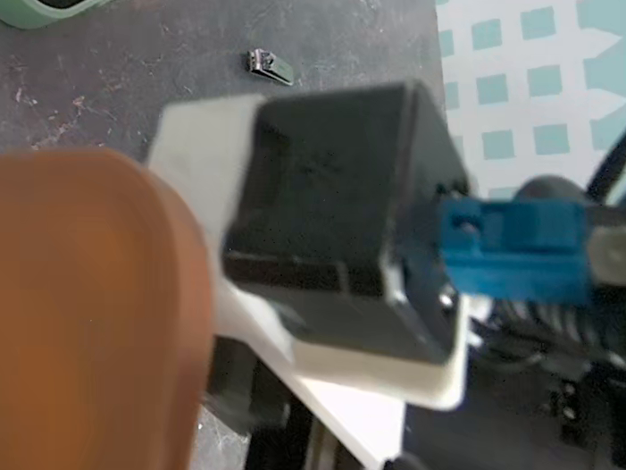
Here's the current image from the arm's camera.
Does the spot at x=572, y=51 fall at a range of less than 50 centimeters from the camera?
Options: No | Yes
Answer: No
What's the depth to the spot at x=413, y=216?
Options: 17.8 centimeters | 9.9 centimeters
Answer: 9.9 centimeters
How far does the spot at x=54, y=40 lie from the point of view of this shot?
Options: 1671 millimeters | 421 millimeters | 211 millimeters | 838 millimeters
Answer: 211 millimeters
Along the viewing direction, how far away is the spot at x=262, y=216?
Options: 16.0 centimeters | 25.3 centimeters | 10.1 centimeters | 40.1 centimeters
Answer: 10.1 centimeters
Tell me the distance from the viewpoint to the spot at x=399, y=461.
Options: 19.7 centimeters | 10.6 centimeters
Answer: 10.6 centimeters
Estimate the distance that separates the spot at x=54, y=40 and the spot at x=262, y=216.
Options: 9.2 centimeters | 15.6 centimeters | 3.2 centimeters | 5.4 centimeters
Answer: 15.6 centimeters
